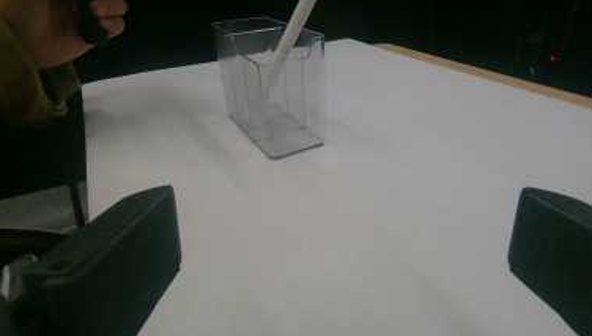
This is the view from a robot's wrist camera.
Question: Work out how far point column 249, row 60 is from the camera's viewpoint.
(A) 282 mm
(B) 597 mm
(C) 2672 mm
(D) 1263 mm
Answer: A

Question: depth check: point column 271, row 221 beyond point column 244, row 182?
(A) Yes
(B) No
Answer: B

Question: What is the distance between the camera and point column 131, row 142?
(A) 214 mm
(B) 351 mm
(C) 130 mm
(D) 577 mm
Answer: B

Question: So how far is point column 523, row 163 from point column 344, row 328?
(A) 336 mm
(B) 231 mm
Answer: B

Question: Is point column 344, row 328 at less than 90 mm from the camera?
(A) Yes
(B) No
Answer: B

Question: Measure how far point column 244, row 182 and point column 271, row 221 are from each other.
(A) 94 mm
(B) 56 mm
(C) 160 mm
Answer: B

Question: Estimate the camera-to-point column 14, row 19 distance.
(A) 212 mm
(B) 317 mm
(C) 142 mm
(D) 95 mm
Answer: B

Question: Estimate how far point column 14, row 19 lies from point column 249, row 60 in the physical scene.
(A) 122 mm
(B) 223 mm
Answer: B

